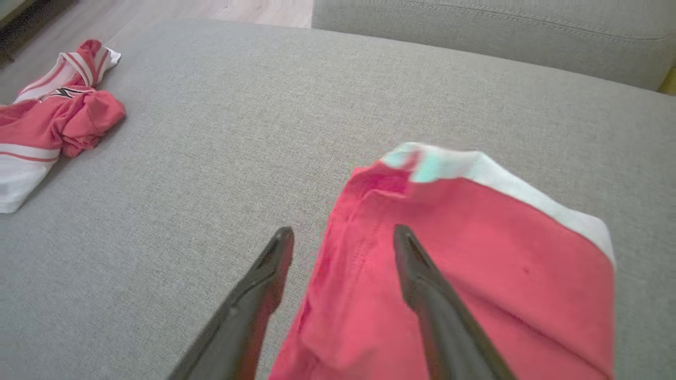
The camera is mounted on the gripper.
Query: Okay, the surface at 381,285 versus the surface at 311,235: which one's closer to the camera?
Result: The surface at 381,285.
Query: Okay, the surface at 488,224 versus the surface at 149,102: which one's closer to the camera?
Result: The surface at 488,224.
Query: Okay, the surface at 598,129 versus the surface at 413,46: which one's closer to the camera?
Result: The surface at 598,129.
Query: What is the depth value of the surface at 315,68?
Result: 0.285 m.
